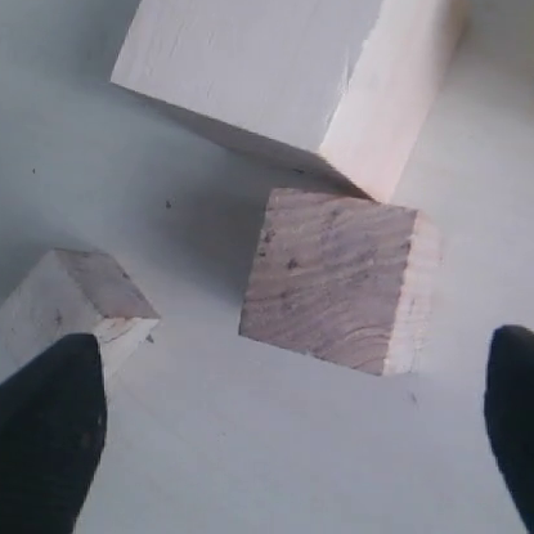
Operator: How far past the fingertips, in the pointing direction, is the medium cube? Tell me briefly.
Robot: Close to 0.070 metres.
Operator: Sideways move to line up with the medium cube, please. Tell me briefly.
Robot: 0.014 metres to the right to line up with the medium cube.
